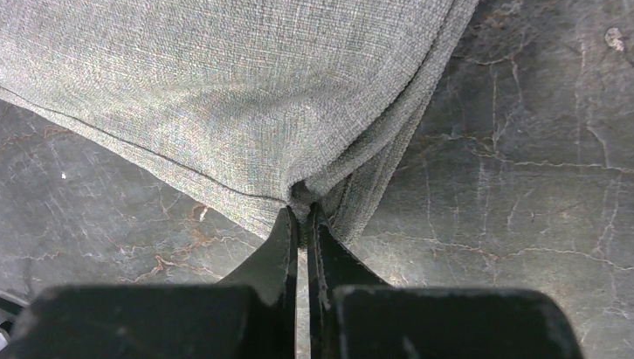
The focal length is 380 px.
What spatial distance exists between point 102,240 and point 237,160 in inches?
6.06

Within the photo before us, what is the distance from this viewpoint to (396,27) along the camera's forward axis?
10.5 centimetres

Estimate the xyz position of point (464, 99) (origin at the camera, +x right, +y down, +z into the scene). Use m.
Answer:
(0.043, -0.023, 0.109)

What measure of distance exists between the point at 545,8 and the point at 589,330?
0.339ft

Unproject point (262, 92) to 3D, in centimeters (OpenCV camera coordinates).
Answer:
(-1.9, -3.1, 13.1)

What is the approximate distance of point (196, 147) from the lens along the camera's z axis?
0.514 ft

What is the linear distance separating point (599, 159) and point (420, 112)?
0.160 ft

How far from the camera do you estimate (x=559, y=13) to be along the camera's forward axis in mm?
91

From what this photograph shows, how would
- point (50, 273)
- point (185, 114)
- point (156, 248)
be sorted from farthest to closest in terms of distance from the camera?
point (50, 273) > point (156, 248) > point (185, 114)

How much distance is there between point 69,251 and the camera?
0.276 meters

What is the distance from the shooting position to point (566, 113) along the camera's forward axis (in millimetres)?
100

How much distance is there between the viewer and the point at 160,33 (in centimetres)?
12.8

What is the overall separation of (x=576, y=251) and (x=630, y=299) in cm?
2.1

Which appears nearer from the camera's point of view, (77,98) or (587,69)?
(587,69)

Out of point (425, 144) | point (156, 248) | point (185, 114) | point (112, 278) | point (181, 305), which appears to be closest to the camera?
point (181, 305)

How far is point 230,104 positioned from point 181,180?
5.2cm

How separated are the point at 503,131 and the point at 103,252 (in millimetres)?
253

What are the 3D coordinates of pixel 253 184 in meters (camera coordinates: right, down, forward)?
(-0.026, 0.002, 0.152)

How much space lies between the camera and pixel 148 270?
23.6 cm

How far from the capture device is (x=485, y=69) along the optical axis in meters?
0.103

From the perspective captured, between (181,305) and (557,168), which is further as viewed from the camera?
(557,168)

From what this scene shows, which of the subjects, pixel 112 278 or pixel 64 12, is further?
pixel 112 278

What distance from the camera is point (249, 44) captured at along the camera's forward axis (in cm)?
12.0
